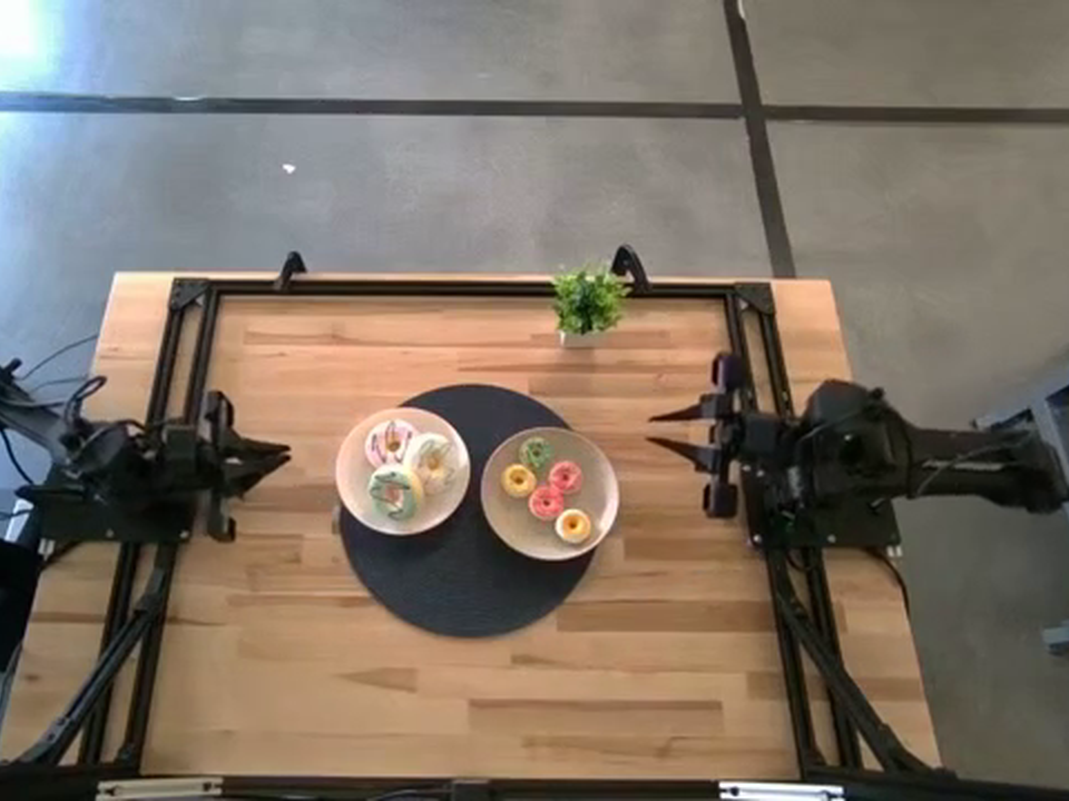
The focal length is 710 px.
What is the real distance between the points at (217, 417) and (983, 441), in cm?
89.3
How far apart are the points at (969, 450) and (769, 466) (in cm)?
25.6
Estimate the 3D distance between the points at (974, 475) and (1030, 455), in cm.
8.2
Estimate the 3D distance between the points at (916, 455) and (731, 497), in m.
0.213
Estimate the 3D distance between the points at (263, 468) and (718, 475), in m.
0.525
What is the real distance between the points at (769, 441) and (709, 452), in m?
0.073
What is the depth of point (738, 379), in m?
0.794
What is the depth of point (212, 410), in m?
0.843
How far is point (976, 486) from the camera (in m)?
0.867
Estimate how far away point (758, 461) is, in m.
0.740
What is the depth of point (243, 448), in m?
0.838
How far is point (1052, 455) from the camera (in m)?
0.849
